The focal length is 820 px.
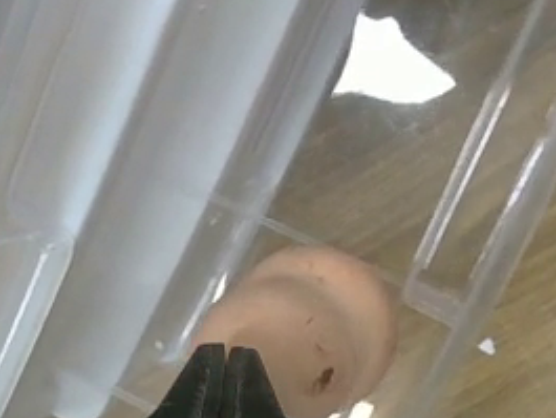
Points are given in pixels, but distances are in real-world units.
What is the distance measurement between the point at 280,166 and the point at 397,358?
2.95 inches

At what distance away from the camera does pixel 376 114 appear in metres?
0.267

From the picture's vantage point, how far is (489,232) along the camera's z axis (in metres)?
0.261

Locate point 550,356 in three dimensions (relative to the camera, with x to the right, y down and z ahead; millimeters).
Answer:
(87, 47, 260)

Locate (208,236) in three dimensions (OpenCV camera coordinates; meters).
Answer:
(-0.024, 0.010, 0.280)

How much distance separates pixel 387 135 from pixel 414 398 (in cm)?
8.7

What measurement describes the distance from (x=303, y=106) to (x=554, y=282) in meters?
0.098

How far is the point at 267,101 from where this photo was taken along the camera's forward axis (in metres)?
0.268

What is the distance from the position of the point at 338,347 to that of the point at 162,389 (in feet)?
0.440

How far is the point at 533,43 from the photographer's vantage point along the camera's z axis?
9.94 inches

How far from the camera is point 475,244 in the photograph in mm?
263

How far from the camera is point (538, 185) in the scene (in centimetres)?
25.6

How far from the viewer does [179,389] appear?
118 mm

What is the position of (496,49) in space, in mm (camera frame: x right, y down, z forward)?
(67, -48, 256)

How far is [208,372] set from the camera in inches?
4.97

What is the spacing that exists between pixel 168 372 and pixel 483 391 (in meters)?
0.109

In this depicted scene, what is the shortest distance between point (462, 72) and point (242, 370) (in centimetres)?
16.0

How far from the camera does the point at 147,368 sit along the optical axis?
293 millimetres
